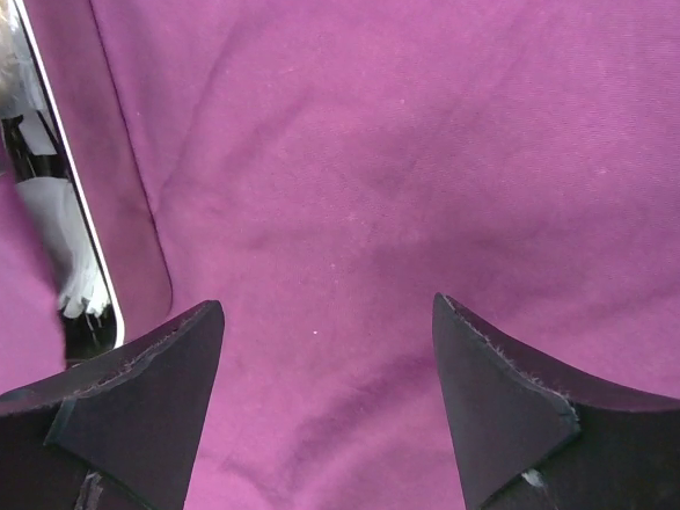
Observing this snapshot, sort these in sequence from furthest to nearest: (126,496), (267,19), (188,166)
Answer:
(188,166), (267,19), (126,496)

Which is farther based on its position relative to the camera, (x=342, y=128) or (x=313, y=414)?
(x=313, y=414)

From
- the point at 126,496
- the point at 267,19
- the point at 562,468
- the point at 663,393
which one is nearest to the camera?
the point at 562,468

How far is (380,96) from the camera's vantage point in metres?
0.193

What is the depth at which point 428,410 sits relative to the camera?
0.697 ft

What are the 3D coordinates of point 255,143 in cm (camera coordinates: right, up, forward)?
(-4.1, 5.4, 22.2)

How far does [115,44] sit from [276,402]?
0.678 feet

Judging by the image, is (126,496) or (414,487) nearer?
(126,496)

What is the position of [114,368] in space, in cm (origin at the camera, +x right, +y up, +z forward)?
(-4.4, -2.2, 9.0)

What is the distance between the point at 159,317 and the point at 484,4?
0.701 feet

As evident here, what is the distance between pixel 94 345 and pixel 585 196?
0.242 metres

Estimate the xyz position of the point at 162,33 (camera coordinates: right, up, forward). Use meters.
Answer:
(-0.088, 0.110, 0.225)

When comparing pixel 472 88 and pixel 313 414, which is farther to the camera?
pixel 313 414

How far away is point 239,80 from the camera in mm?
218

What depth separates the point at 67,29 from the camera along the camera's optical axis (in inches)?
8.42

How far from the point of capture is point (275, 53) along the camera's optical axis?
209 mm

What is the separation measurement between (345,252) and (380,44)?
0.296 ft

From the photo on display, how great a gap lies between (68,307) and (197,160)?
0.102 metres

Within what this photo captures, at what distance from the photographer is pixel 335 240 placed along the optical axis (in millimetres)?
214

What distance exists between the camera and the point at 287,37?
0.205 metres

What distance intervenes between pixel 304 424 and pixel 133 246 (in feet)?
0.424

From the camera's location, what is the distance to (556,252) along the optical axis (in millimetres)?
179

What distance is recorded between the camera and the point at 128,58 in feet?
0.769
